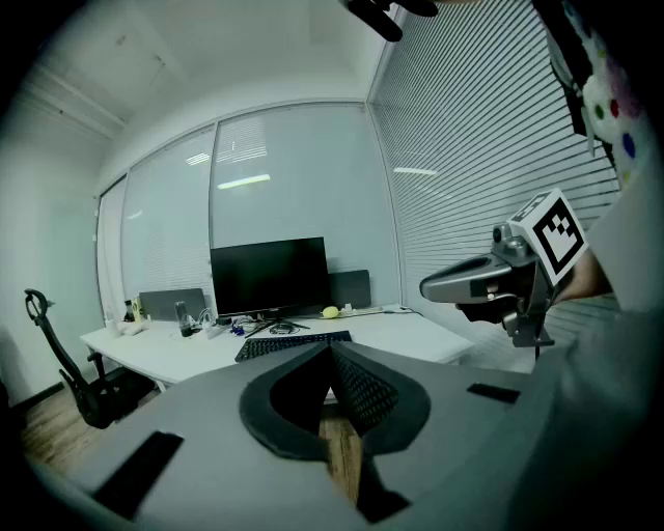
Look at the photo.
1. Less than 70cm from the camera: is that where the spot at pixel (x=196, y=245) is? (Y/N)
N
2. Tell me the distance from the camera to the spot at pixel (x=365, y=356). No need to be exact.
Approximately 8cm.
3. The spot at pixel (x=346, y=149) closer than 80cm to the lens? (Y/N)
N
4. Tell me the distance from the camera to the spot at pixel (x=387, y=225). No need to be exact.
The spot at pixel (x=387, y=225) sits about 102cm away.
5. Check which of the spot at pixel (x=204, y=352) and the spot at pixel (x=383, y=144) is farther from the camera.
The spot at pixel (x=383, y=144), it's more distant.
6. How much distance separates the camera from the spot at pixel (x=270, y=256)? No need to be exact.
Roughly 79cm from the viewpoint.
7. I'd like to know the distance between the spot at pixel (x=383, y=144) and the spot at pixel (x=204, y=352). No need to be exact.
~171cm
8. distance the spot at pixel (x=346, y=149) and the spot at pixel (x=270, y=256)
No need to be exact.
94cm
